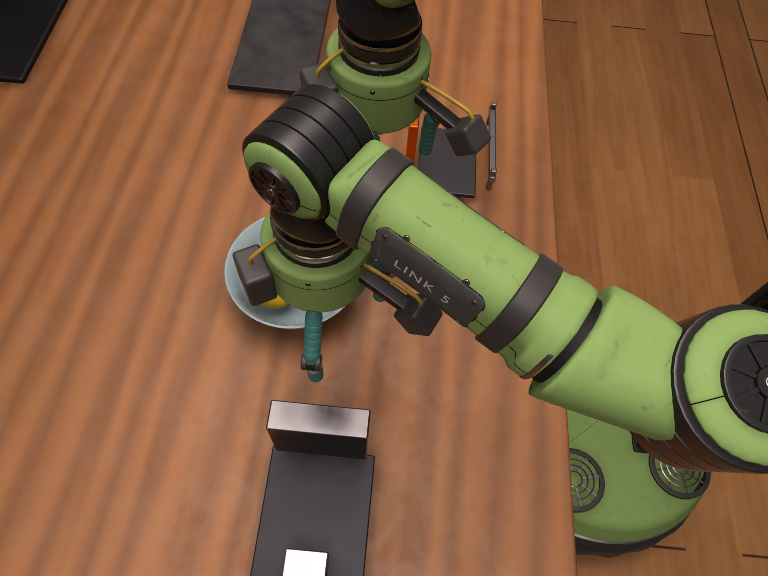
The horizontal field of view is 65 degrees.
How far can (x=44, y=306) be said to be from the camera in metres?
0.802

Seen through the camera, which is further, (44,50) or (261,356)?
(44,50)

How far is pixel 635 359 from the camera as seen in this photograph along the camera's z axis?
321 mm

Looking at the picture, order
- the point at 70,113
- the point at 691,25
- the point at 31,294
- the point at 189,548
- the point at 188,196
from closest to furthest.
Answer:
the point at 189,548, the point at 31,294, the point at 188,196, the point at 70,113, the point at 691,25

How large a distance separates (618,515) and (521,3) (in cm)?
107.3

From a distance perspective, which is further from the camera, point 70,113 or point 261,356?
point 70,113

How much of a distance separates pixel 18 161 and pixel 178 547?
632mm

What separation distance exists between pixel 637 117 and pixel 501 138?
1.466m

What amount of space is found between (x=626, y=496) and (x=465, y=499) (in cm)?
77.5

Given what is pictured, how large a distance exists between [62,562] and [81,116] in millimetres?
665

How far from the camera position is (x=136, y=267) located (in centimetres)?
83.7

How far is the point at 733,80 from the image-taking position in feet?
7.582

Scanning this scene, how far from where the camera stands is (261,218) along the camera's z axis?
2.705 feet

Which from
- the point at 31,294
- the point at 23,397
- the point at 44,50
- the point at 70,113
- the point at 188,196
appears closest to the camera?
the point at 23,397

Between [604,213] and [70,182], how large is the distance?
1612mm

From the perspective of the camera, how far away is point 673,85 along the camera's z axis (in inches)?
89.87

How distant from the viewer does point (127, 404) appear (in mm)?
744

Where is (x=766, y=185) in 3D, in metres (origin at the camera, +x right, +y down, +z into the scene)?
(1.316, -0.353, 2.067)

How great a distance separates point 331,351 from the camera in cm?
79.0

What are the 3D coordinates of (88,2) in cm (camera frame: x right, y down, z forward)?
(-53.8, -51.9, 109.3)

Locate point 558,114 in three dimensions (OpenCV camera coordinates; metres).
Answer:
(0.634, -0.630, 2.183)

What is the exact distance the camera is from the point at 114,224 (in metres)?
0.869
